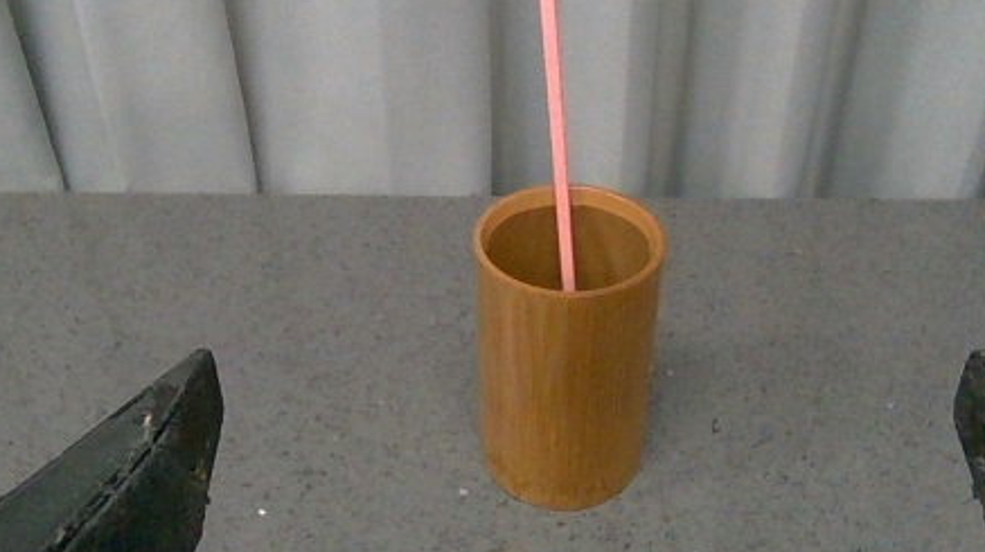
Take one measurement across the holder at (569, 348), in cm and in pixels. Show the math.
Physical span ≈ 7.5 cm
Edge pixels: (478, 348), (652, 348)
Span in the image = 652 − 478 = 174 px
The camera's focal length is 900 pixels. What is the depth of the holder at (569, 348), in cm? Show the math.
Distance = focal length × physical span / span in the image = 900 × 7.5 / 174 = 38.8 cm
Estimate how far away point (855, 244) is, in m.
0.602
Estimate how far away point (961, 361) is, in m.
0.504
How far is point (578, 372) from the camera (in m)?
0.370
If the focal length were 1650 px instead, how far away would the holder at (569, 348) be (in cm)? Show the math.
Distance = focal length × physical span / span in the image = 1650 × 7.5 / 174 = 71.1 cm
